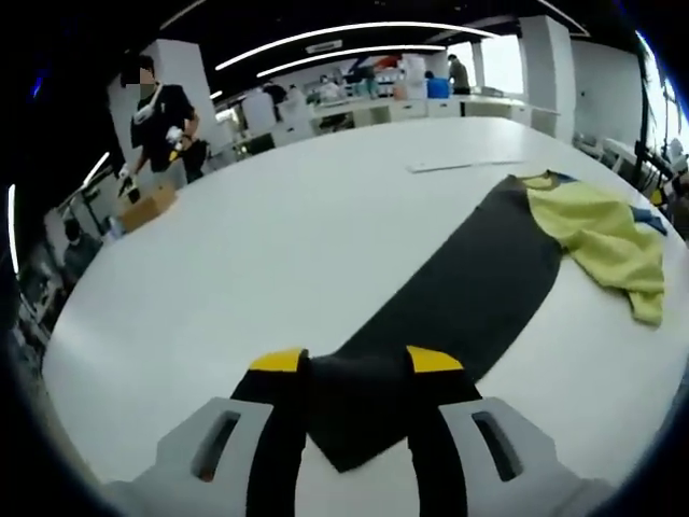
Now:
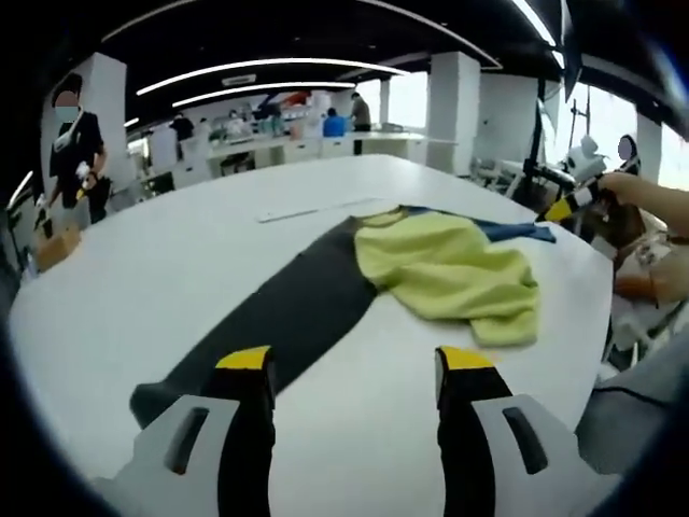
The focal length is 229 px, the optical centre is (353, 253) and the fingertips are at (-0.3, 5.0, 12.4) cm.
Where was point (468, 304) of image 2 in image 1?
[630, 276]
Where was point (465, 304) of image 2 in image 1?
[628, 276]
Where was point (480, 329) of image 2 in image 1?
[636, 302]
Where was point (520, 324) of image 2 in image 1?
[657, 304]
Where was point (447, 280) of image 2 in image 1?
[615, 250]
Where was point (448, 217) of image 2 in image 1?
[596, 188]
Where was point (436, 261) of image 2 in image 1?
[601, 230]
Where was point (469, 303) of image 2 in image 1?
[630, 275]
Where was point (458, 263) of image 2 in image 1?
[619, 236]
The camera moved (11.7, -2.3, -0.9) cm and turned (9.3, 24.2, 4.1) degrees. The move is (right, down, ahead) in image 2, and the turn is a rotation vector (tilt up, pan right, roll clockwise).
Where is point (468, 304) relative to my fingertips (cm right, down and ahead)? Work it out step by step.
In image 1: (630, 276)
Lens distortion: too large to triangulate
Depth ≈ 22.3 cm
Right of the camera ≈ 12.5 cm
Down from the camera ≈ 5.5 cm
From the fingertips = (right, down, depth) − fingertips = (12.5, 5.5, 22.3) − (-0.3, 5.0, 12.4) = (12.8, 0.5, 9.9) cm
If I closed now, would that point be between the fingertips? no
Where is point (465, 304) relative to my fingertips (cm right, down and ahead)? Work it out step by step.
In image 1: (628, 276)
Lens distortion: too large to triangulate
Depth ≈ 22.3 cm
Right of the camera ≈ 12.1 cm
Down from the camera ≈ 5.5 cm
From the fingertips = (right, down, depth) − fingertips = (12.1, 5.5, 22.3) − (-0.3, 5.0, 12.4) = (12.4, 0.5, 9.9) cm
If I closed now, would that point be between the fingertips? no
